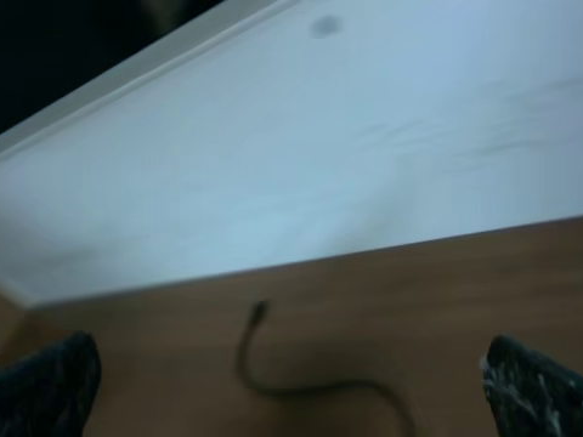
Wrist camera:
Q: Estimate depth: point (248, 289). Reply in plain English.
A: In this image, the depth of point (248, 289) is roughly 68 centimeters.
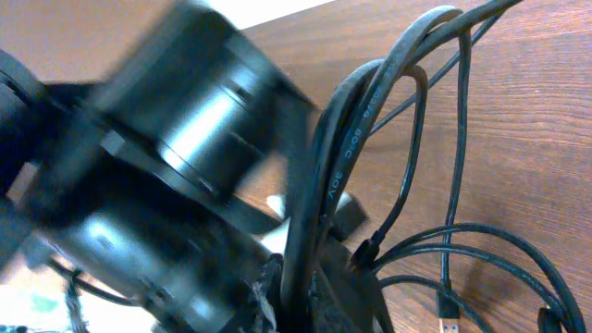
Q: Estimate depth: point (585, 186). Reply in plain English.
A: In this image, the depth of point (585, 186) is roughly 21 centimeters.
